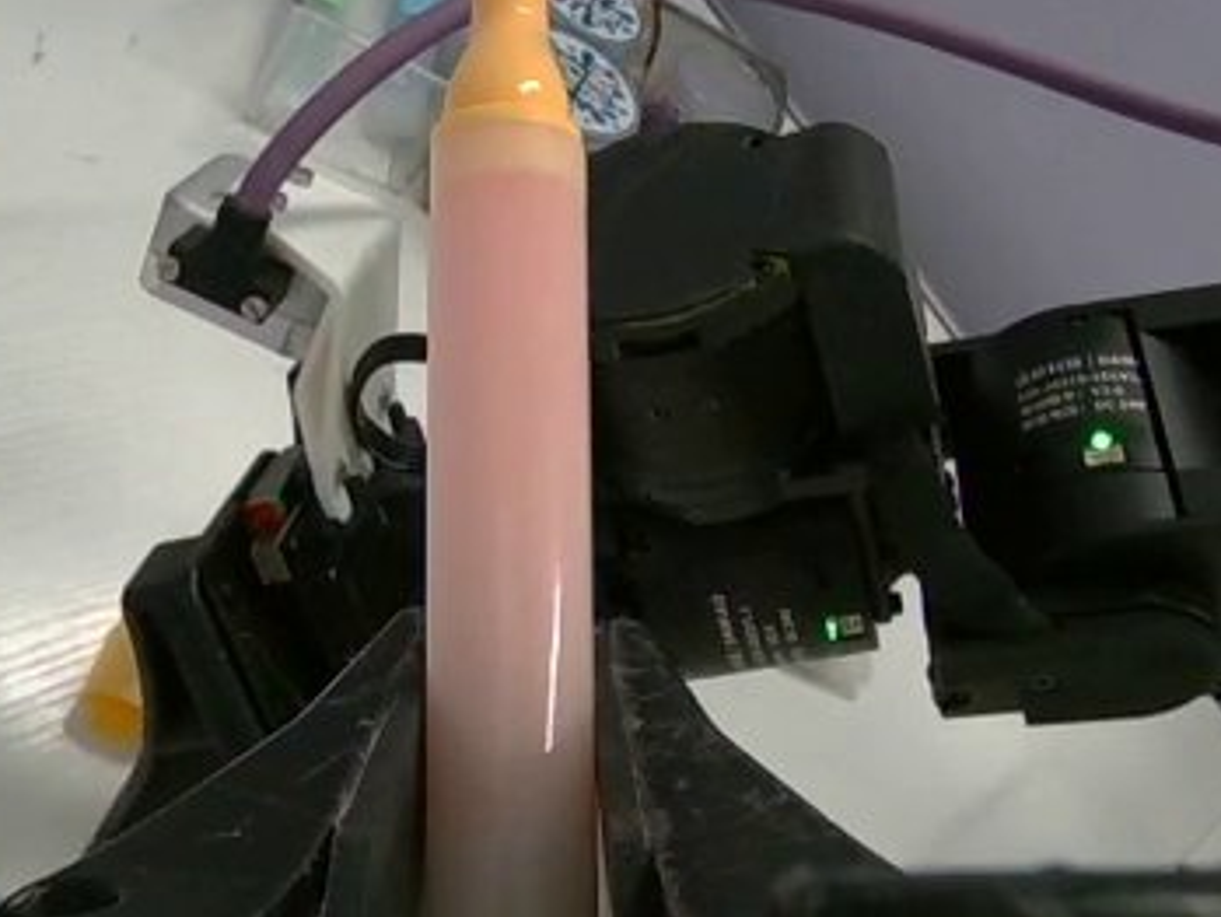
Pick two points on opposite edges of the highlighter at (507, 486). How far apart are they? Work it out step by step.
Real size ≈ 1.3 cm
Endpoints: (428, 486), (589, 486)
Size in the image = 589 - 428 = 161 px
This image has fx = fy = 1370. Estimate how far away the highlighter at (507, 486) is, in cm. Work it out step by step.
Distance = focal length · real size / size in the image = 1370 · 1.3 / 161 = 11.1 cm
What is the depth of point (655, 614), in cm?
28.7
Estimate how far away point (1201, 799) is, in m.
0.664
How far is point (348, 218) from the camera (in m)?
0.287
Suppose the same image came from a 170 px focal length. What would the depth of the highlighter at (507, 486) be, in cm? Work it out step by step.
Distance = focal length · real size / size in the image = 170 · 1.3 / 161 = 1.4 cm
